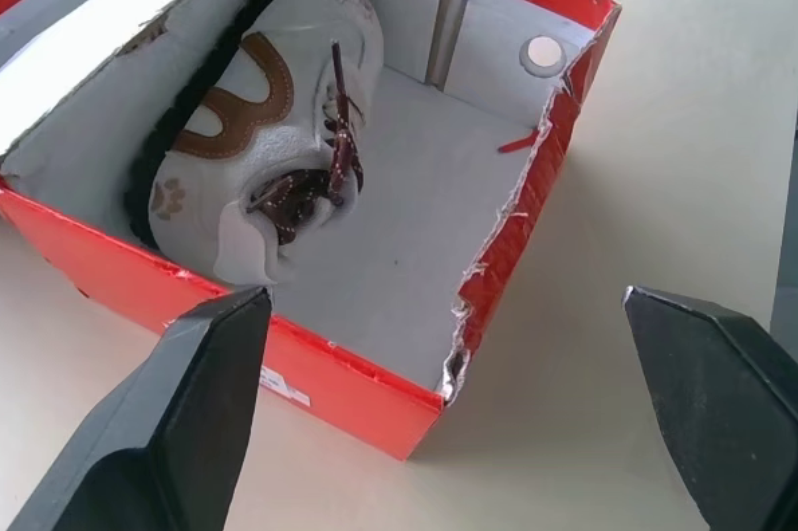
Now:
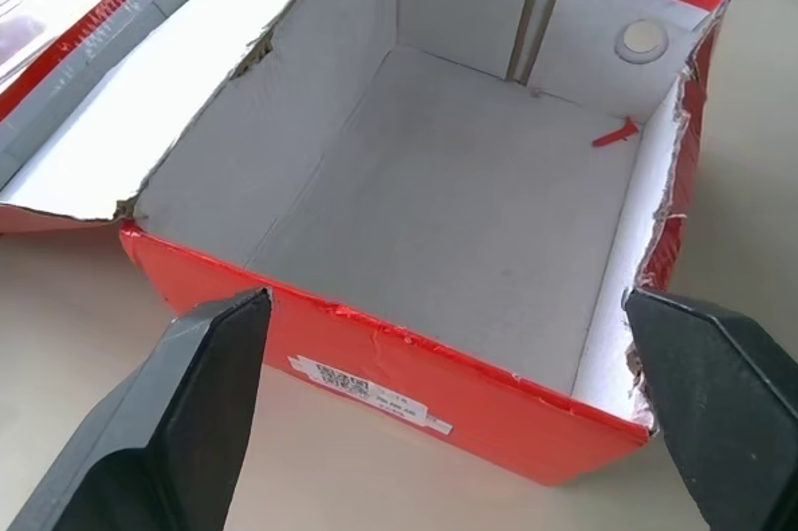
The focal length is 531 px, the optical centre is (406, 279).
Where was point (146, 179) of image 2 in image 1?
[17, 140]
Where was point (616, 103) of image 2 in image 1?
[523, 113]
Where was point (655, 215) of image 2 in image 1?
[502, 212]
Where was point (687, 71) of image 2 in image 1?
[561, 85]
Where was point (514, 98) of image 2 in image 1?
[430, 101]
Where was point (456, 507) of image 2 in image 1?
[318, 478]
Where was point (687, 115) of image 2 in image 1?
[550, 125]
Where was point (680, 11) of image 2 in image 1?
[573, 30]
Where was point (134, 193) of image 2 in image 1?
[3, 152]
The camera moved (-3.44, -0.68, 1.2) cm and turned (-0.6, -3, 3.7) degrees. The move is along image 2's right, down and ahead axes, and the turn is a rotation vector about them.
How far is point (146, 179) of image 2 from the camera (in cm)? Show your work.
Same point in image 1: (17, 140)
Lens distortion: small
Without the rotation = (17, 140) rotated by (0.6, 3, -3.7) degrees = (49, 163)
Shift in x = 49 - 146 = -97 px
Pixels from centre = 49 - 406 = -357 px
Depth = (focal length * move right - pixels from centre * move ahead) / shift = (531 * (-3.44) - (-357) * 1.2) / (-97) = (-1826.64 - (-428.4)) / (-97) = -1398.24 / (-97) = 14.4 cm
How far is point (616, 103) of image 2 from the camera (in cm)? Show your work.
Same point in image 1: (523, 113)
Lens distortion: small
Without the rotation = (523, 113) rotated by (0.6, 3, -3.7) degrees = (542, 97)
Shift in x = 542 - 616 = -74 px
Pixels from centre = 542 - 406 = 136 px
Depth = (focal length * move right - pixels from centre * move ahead) / shift = (531 * (-3.44) - 136 * 1.2) / (-74) = (-1826.64 - 163.2) / (-74) = -1989.84 / (-74) = 26.9 cm
